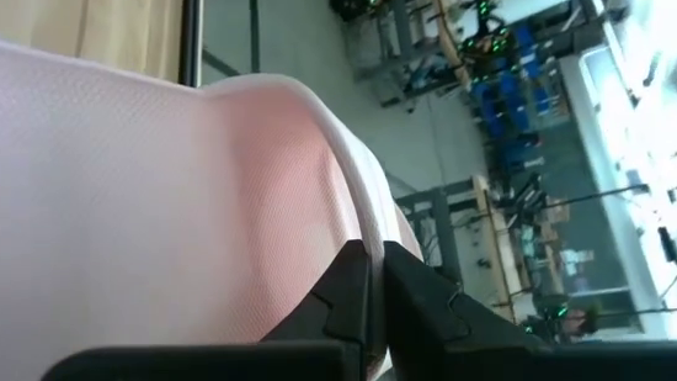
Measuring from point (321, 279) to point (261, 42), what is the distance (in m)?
2.52

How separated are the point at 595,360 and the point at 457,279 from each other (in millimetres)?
2657

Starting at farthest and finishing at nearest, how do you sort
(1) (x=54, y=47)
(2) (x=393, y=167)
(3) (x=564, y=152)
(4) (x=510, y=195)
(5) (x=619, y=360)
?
(3) (x=564, y=152)
(2) (x=393, y=167)
(4) (x=510, y=195)
(1) (x=54, y=47)
(5) (x=619, y=360)

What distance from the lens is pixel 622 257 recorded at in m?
3.89

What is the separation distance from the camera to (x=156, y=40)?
585mm

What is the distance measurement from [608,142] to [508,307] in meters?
2.81

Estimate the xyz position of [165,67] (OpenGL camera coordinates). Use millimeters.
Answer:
(-252, 179, -586)

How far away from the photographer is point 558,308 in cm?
262.4

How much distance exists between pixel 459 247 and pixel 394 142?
1.29 m

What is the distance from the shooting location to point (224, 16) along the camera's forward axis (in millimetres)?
2165

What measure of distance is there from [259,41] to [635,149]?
13.272ft

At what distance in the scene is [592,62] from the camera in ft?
14.93

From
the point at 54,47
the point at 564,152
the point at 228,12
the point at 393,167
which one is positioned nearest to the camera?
the point at 54,47

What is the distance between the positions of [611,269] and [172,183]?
4692mm

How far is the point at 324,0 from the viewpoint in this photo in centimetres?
336.1

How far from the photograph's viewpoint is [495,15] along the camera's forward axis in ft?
11.69

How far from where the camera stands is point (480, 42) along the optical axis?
11.562 ft

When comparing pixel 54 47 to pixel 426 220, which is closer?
pixel 54 47

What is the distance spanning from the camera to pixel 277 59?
8.240 feet

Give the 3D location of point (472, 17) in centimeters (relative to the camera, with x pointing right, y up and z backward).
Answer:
(120.6, 155.5, -358.4)

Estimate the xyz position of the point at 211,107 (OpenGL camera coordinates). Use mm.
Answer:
(-51, 33, -160)

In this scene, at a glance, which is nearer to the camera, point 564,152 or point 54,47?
point 54,47

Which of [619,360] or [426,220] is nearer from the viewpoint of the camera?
[619,360]
